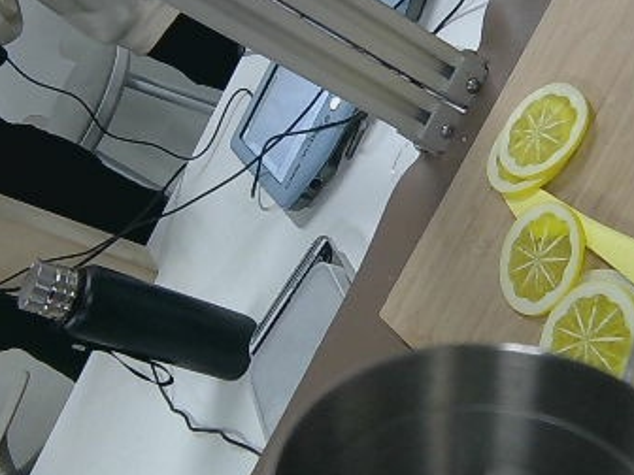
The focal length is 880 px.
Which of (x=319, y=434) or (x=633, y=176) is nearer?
(x=319, y=434)

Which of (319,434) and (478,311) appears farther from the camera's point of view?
(478,311)

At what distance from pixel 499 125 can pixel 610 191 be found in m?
0.107

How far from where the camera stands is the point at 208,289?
3.470ft

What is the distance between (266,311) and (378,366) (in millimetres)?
724

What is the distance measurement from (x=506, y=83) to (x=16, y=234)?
0.786 m

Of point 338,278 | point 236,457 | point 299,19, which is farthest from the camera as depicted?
point 236,457

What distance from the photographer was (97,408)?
1.223 meters

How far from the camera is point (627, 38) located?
17.47 inches

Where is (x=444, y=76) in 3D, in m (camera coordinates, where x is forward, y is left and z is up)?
(0.548, -0.081, 0.102)

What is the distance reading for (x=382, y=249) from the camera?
58.9cm

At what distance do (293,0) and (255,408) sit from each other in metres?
0.420

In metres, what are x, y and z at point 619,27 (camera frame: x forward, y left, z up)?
(0.451, -0.160, 0.111)

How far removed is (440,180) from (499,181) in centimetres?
8.4

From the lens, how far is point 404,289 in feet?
1.739

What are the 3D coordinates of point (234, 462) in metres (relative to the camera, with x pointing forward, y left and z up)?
(0.871, 0.079, -0.219)

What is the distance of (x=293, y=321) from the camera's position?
80.1 centimetres

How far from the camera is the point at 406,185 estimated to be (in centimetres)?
58.6

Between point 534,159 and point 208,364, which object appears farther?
point 208,364

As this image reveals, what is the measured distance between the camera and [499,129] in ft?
1.661

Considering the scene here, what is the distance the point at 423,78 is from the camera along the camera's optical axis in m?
0.541

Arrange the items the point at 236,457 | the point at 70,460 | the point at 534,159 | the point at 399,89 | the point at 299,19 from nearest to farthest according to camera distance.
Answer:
1. the point at 534,159
2. the point at 299,19
3. the point at 399,89
4. the point at 236,457
5. the point at 70,460

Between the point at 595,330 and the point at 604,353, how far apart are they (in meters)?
0.013
